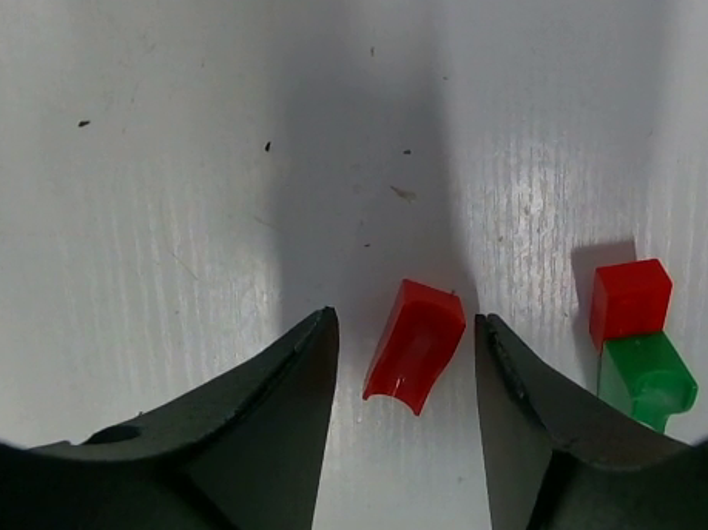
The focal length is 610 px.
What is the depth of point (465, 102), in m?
0.15
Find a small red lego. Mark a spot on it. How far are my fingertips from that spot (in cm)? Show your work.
Where the fingertips would meet: pixel (404, 323), depth ≈ 14.9 cm
Small red lego: pixel (424, 328), depth ≈ 14.7 cm
Forward = object depth - fingertip depth = 14.7 - 14.9 = -0.2 cm
Right of the fingertips ≈ 0.5 cm
Down from the fingertips ≈ 0.1 cm
Distance = √(forward² + right² + down²) = √((-0.2)² + 0.5² + 0.1²) = 0.5 cm
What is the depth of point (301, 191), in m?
0.15
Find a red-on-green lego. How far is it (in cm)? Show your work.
Location: (643, 378)
Edge pixels: (605, 349), (693, 402)
Apparent size = √((693 - 605)² + (402 - 349)²) = 103 px
Real size ≈ 2.3 cm
Depth = focal length × real size / apparent size = 610 × 2.3 / 103 = 13.6 cm
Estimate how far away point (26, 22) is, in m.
0.14
